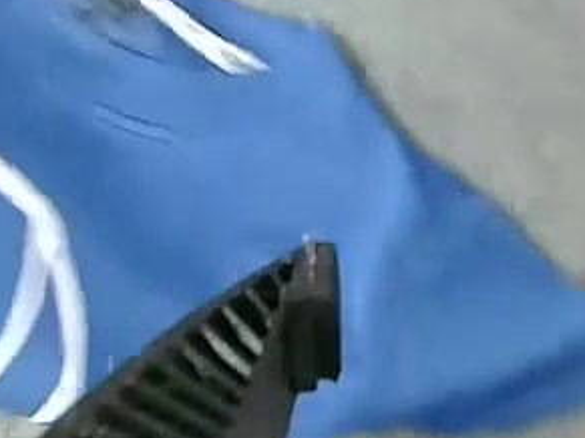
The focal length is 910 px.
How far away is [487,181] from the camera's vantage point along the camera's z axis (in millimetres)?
303

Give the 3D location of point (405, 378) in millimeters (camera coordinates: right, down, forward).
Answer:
(34, 47, 277)

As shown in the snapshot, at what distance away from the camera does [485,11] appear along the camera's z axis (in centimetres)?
31.0

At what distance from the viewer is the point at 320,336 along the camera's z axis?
0.388ft

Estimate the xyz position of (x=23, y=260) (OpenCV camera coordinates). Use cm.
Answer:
(-8.8, 1.3, 31.5)

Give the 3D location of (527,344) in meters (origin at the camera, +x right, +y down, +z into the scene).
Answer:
(0.071, 0.038, 0.276)

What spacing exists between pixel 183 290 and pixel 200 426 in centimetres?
21.1

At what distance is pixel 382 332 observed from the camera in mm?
280

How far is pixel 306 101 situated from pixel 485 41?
0.220ft

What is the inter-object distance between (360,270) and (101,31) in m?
0.12

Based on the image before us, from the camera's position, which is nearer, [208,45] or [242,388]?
[242,388]

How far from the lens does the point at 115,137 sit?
0.32 meters

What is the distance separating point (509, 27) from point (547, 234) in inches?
2.87

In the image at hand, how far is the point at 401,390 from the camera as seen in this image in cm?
27.7

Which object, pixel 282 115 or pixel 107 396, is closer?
pixel 107 396

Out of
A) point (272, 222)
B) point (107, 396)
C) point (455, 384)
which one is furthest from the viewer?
point (272, 222)

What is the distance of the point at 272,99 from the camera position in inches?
11.93

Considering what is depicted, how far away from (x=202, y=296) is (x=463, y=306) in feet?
0.28

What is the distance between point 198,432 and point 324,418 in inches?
7.42

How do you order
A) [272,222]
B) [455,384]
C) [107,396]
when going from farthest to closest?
[272,222]
[455,384]
[107,396]

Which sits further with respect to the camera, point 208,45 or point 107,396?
point 208,45

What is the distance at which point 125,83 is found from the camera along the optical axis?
31.9cm

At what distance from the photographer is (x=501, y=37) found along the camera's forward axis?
30.8 centimetres
